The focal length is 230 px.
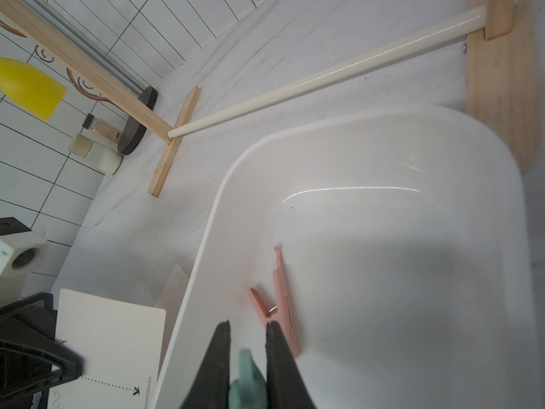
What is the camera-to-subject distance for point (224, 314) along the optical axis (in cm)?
17.7

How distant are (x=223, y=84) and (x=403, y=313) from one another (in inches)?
15.84

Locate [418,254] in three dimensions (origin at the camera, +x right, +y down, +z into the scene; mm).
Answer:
(85, 27, 145)

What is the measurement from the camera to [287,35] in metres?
0.339

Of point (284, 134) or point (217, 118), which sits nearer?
point (284, 134)

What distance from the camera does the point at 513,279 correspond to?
79 mm

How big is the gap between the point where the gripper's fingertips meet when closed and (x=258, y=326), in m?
0.102

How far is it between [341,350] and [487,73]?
0.185 meters

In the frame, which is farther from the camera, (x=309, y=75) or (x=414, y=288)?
(x=309, y=75)

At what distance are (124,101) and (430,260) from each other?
16.84 inches

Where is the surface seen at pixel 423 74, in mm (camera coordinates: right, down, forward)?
(118, -96, 194)

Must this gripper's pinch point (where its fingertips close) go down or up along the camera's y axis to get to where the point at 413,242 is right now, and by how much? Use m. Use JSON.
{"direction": "up", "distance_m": 0.029}

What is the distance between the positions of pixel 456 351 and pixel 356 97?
190mm

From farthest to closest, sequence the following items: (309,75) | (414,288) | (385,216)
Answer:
(309,75)
(385,216)
(414,288)

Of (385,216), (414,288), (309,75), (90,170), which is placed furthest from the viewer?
(90,170)

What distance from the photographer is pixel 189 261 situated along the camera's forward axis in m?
0.273

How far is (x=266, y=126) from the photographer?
0.937ft

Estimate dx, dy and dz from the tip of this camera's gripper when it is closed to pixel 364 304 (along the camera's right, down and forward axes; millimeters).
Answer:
(66, 8, 56)

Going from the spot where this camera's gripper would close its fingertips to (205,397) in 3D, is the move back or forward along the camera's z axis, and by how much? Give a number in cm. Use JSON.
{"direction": "back", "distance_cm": 3.7}

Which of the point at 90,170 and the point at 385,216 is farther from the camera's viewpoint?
the point at 90,170

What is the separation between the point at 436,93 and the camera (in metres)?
0.182

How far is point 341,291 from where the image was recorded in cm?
16.1

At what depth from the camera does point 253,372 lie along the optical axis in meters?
0.069

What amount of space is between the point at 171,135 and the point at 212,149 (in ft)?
0.385

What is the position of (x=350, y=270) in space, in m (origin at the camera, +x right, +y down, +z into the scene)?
(0.052, 0.042, 0.163)

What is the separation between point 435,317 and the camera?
0.427ft

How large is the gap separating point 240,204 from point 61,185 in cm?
69.9
